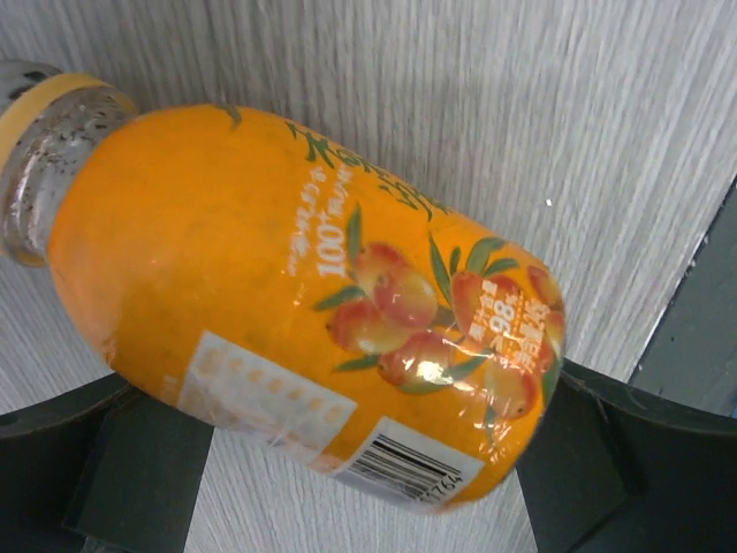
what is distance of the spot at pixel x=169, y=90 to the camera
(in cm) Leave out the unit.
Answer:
10.5
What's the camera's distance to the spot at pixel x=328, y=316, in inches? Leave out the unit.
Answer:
2.8
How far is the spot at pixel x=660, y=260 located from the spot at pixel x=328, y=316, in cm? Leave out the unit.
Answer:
13.4
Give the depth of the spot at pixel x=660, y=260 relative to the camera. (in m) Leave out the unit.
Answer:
0.153
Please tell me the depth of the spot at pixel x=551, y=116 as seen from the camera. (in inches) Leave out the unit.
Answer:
4.7
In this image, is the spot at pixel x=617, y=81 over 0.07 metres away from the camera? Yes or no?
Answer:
Yes
